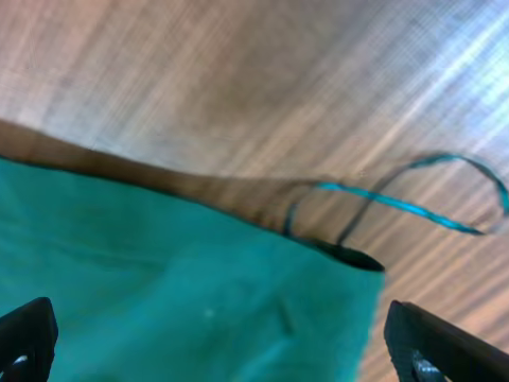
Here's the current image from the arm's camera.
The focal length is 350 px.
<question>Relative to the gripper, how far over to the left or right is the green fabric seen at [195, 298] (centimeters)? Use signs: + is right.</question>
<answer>-1.7</answer>
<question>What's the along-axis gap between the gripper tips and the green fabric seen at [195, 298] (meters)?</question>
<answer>0.066</answer>
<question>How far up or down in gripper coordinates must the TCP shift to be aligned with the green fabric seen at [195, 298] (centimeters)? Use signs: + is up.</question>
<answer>-5.3</answer>
